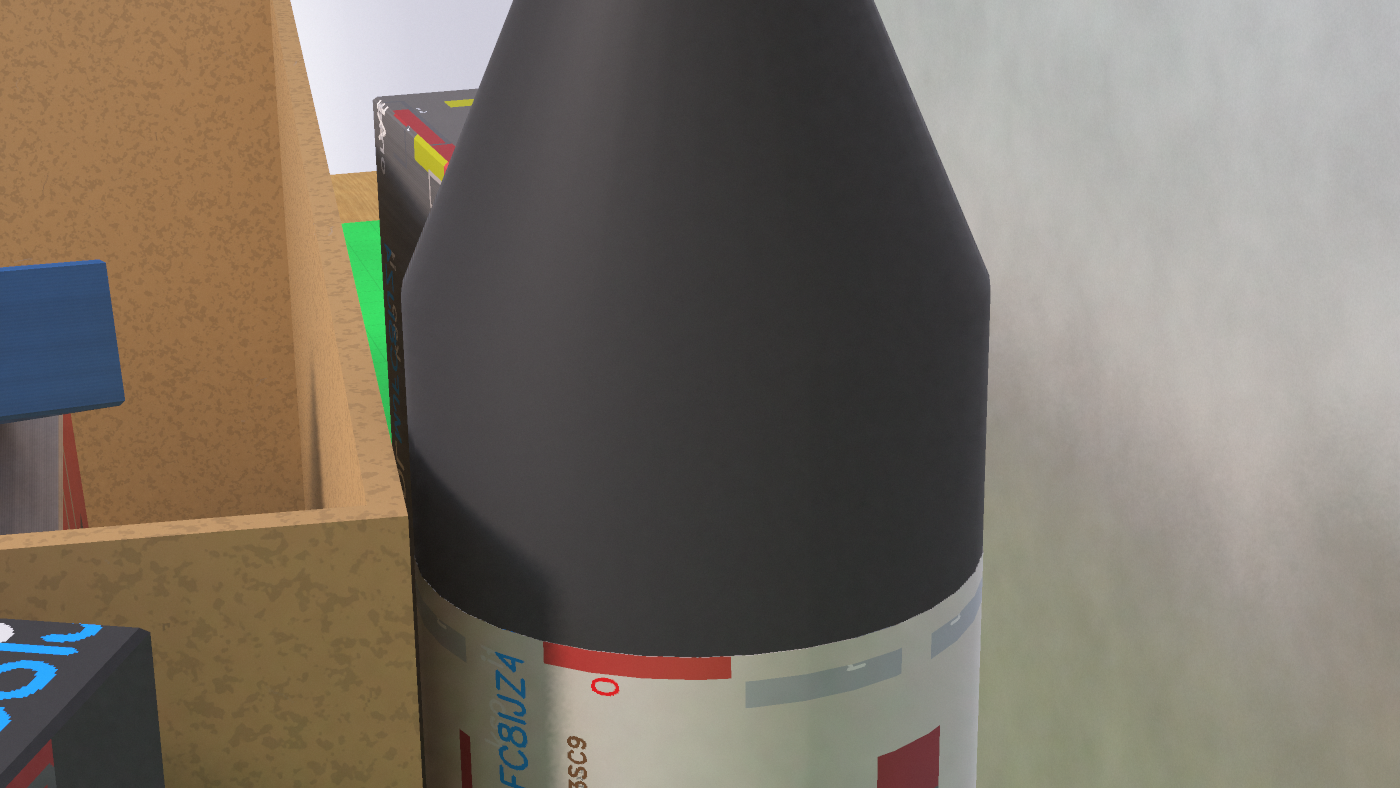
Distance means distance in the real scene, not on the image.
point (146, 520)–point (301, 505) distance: 0.044 metres
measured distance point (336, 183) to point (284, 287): 4.329 metres
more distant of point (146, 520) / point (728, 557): Point (146, 520)
